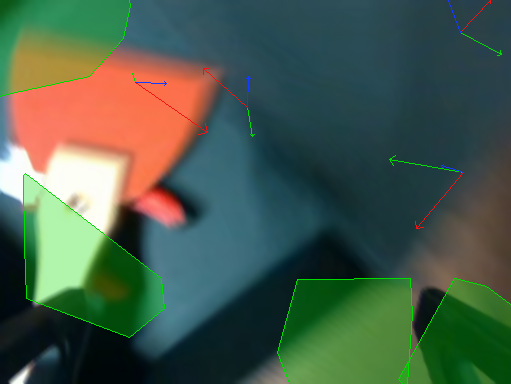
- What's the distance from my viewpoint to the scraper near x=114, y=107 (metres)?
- about 0.172 m
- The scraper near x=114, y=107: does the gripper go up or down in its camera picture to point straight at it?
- up
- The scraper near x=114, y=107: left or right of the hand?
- left
